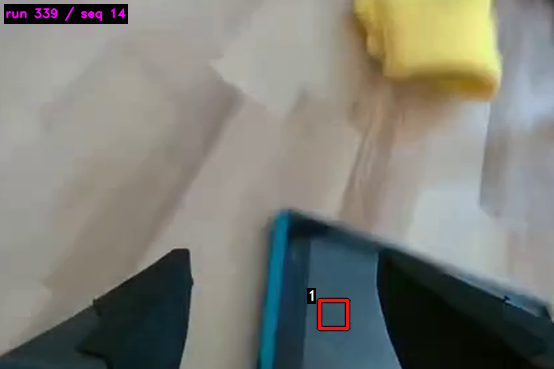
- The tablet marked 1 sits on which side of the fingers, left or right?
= right
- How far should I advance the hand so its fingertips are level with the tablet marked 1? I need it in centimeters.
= 6.9
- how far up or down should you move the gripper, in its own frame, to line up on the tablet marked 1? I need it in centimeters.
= down: 6.0
